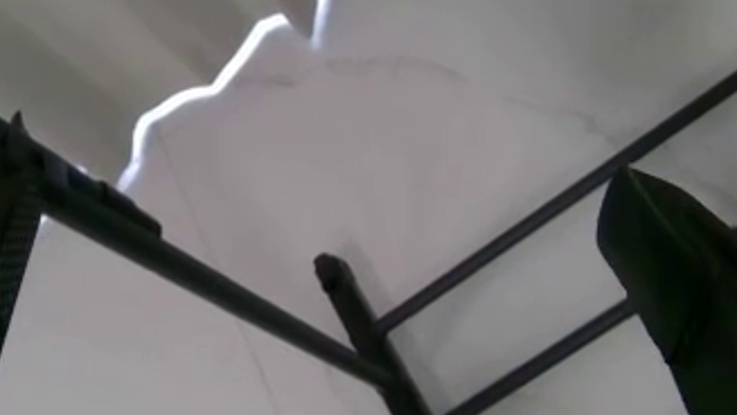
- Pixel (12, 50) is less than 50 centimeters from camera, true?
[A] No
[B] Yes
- A
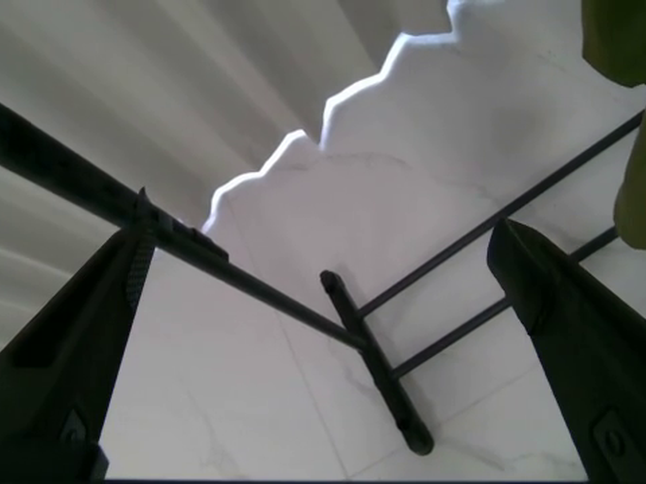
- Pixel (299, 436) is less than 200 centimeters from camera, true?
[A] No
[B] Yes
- B
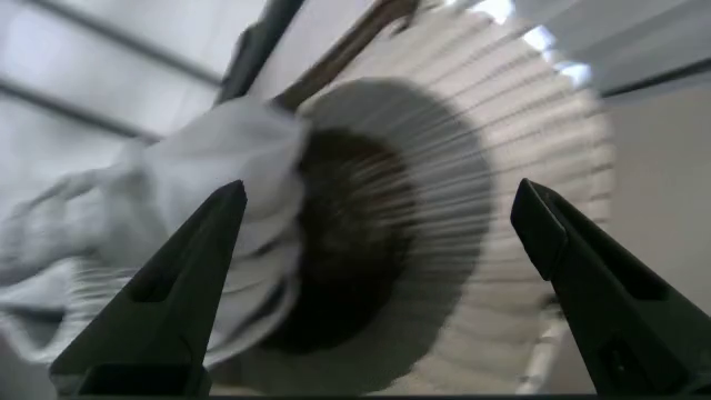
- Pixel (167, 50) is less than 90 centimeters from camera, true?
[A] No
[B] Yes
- B
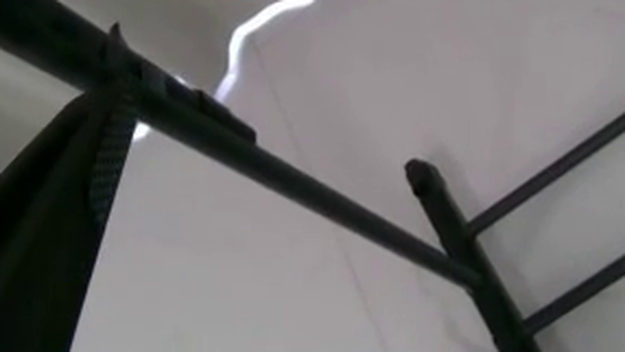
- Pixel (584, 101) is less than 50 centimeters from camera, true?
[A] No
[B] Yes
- A
